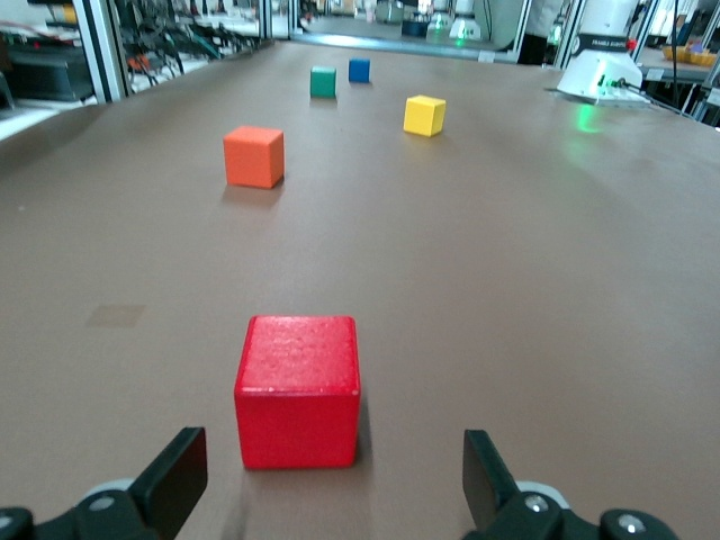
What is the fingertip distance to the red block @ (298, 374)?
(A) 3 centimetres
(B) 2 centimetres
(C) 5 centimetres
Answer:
A
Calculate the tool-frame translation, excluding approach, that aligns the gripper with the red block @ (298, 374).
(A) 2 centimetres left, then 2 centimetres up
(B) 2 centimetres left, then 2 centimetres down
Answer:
A
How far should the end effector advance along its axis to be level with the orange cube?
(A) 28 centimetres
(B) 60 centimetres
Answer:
A
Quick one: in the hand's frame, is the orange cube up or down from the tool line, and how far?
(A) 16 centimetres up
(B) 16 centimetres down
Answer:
A
